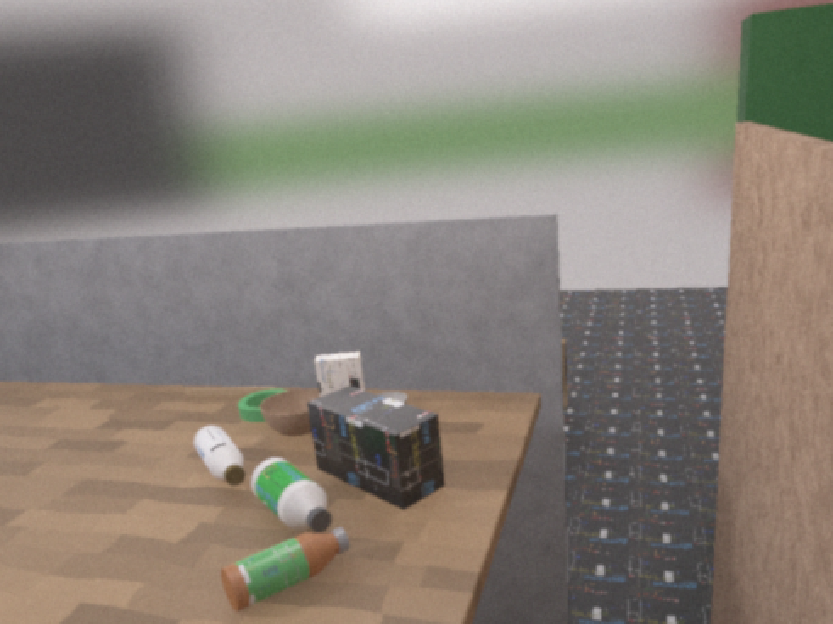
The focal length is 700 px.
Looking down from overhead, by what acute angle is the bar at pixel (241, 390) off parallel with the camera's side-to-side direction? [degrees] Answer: 10
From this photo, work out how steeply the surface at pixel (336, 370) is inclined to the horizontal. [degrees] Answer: 90
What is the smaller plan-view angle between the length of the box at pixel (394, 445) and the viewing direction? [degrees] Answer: 42
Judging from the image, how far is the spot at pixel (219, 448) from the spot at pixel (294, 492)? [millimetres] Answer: 229
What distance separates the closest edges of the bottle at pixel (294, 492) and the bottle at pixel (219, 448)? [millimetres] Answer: 60
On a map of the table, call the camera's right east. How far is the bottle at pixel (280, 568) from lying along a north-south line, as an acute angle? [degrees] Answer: 58
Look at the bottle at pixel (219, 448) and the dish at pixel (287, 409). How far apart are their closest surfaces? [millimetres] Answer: 71
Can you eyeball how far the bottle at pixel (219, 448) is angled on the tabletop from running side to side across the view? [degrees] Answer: 61
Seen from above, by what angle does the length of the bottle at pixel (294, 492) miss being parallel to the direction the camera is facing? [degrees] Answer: 33
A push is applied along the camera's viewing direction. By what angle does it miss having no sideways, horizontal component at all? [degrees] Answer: 75
